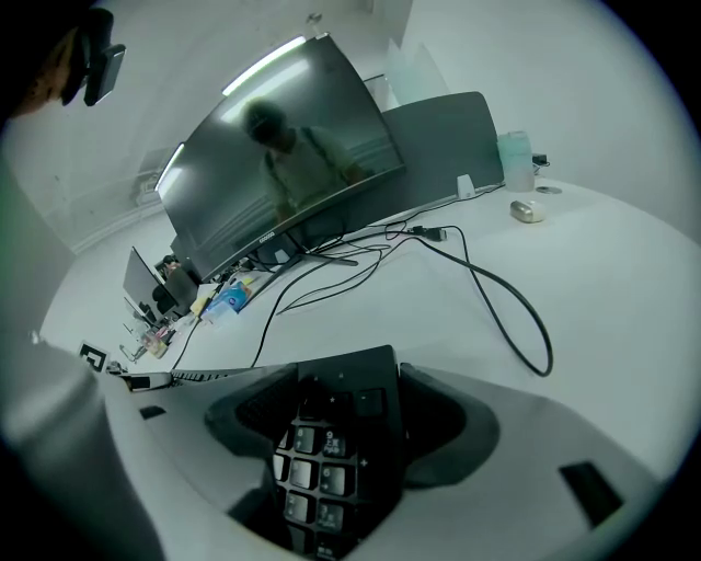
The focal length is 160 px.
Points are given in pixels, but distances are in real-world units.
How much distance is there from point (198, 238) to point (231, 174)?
0.204 m

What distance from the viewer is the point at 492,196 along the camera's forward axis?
0.277 m

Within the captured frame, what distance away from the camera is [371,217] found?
15.68 inches

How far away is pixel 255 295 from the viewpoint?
39.6 cm

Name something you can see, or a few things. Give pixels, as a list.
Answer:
- number-pad keys [335,479]

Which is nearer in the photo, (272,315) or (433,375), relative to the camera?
(433,375)

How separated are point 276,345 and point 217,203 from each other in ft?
1.152

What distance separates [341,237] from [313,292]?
0.212 meters

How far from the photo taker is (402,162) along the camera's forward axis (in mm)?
238

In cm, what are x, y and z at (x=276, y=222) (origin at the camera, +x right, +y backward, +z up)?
(-15.0, -31.2, 12.4)

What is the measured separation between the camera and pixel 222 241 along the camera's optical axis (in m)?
0.343

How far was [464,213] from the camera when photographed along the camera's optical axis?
0.889 feet

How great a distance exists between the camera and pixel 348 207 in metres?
0.387

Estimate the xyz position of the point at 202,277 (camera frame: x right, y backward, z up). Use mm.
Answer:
(-449, -405, 18)

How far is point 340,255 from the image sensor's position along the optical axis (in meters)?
0.358

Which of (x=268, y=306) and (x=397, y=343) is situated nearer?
(x=397, y=343)

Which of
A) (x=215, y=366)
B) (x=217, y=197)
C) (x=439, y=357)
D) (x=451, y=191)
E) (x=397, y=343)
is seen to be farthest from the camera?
(x=451, y=191)

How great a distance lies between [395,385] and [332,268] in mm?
253
